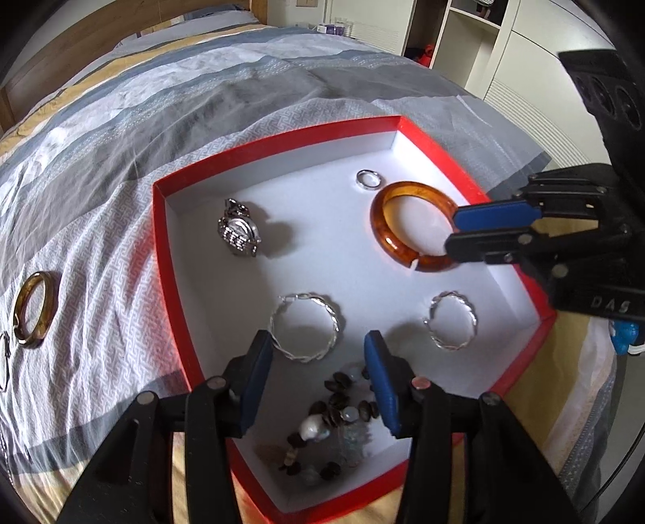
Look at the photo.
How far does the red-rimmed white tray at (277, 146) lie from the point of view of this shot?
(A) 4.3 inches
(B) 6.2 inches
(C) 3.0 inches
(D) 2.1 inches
B
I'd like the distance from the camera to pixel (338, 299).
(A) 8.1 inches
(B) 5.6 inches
B
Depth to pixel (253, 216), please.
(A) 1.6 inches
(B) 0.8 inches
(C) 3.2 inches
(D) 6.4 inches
D
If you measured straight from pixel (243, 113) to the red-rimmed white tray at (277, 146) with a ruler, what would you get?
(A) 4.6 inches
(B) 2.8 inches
A
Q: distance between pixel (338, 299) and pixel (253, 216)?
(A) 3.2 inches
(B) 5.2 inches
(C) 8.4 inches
A
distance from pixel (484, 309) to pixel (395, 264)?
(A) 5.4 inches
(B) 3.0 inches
B
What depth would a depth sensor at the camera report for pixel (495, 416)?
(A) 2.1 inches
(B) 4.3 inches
A
